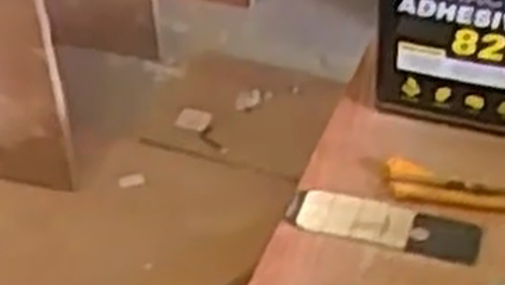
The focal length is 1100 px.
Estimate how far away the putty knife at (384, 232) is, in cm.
98.5
